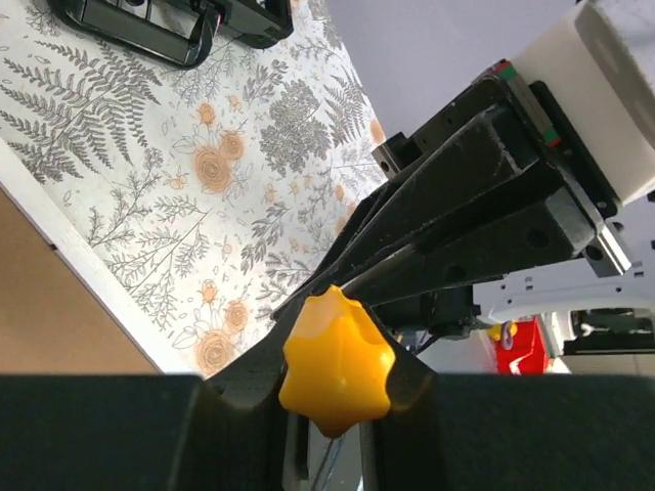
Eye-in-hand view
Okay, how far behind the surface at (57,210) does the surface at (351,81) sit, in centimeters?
39.6 cm
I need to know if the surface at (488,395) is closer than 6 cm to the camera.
yes
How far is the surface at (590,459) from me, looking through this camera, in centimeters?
2.9 cm
